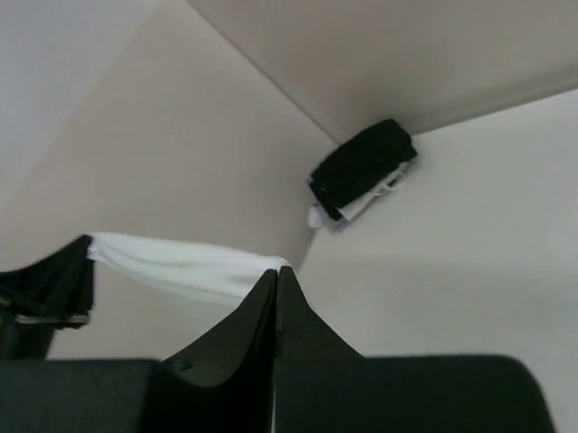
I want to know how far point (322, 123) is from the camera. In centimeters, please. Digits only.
114.9
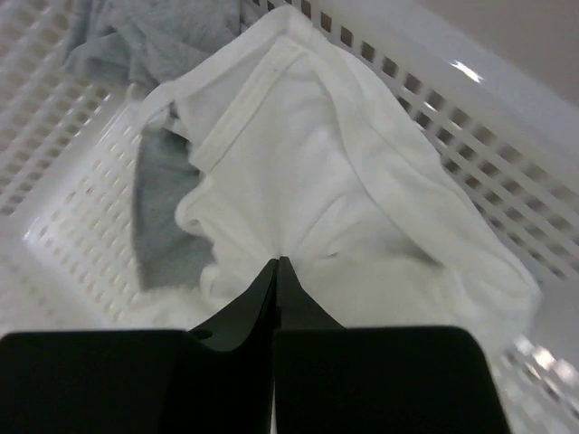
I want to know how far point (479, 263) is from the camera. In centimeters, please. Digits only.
15.7
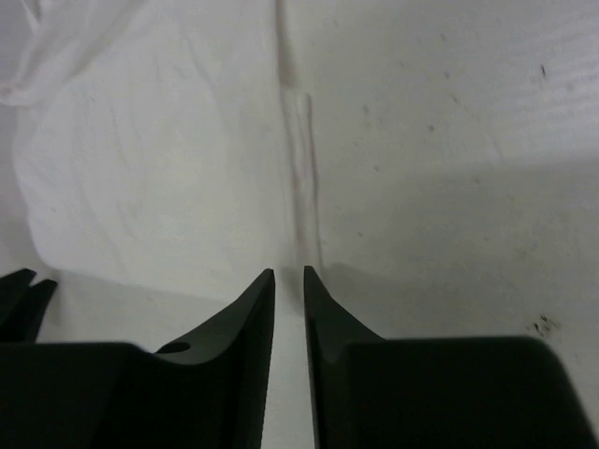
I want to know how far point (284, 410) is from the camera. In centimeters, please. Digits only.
19.3
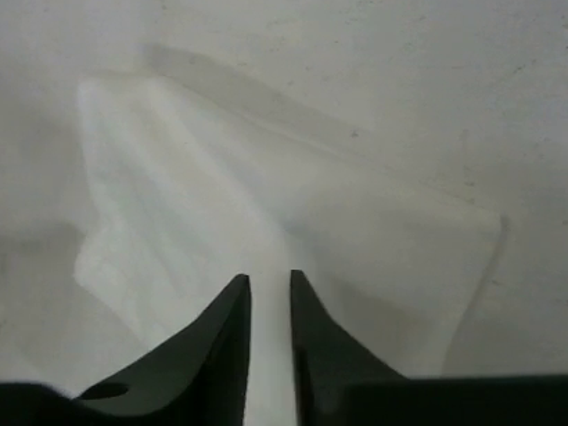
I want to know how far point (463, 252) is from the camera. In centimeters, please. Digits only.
14.9
